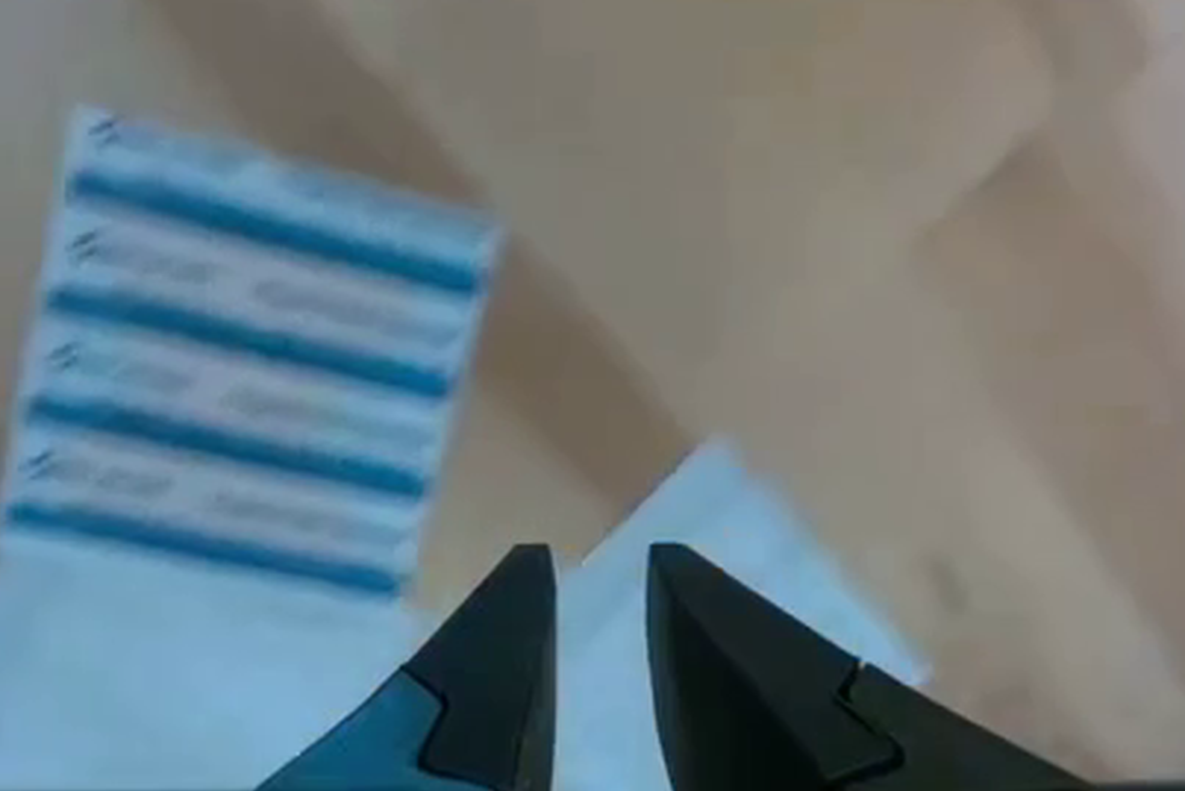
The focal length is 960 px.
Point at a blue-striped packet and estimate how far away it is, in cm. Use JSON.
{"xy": [263, 289], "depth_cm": 13.8}
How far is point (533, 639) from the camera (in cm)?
8.0
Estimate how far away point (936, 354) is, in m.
0.16
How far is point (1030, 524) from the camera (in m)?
0.17
